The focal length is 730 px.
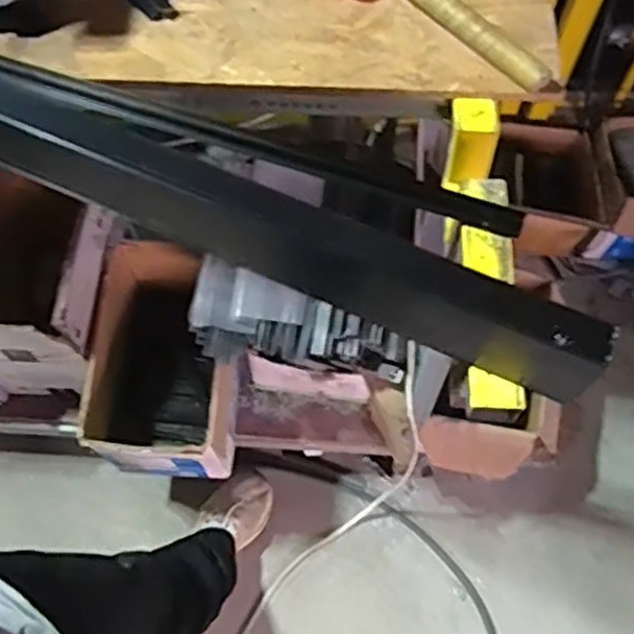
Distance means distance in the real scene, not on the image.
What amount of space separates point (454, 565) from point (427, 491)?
5.78 inches

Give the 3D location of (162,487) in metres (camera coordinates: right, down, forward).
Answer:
(-0.310, 0.337, 1.487)

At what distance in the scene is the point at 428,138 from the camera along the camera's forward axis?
1114 millimetres

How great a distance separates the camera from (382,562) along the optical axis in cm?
142.5

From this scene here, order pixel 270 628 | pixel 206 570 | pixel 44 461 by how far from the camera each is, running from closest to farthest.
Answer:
1. pixel 206 570
2. pixel 270 628
3. pixel 44 461

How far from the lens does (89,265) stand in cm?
120.6

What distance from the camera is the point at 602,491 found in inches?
58.99

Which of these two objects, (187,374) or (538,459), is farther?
(538,459)

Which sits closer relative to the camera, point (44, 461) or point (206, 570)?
point (206, 570)

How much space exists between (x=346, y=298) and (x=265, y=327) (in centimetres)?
40.9

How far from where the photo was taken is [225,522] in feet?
4.52

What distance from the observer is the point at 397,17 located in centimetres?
78.4

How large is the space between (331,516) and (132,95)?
97.0cm

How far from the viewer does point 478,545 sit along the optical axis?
1.48 metres

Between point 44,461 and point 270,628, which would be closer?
point 270,628

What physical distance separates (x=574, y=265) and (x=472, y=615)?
2.582ft

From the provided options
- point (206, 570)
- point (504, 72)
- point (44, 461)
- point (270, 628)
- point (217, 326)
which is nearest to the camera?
point (504, 72)

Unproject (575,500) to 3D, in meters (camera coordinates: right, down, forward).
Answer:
(0.513, 0.360, 1.494)

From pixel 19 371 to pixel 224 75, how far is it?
759 millimetres

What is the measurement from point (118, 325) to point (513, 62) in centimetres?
83.4

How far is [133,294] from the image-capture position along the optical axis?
4.290 feet

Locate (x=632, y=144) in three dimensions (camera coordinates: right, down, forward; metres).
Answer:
(0.682, -0.374, 1.553)

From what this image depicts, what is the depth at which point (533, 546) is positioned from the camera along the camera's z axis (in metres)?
1.48
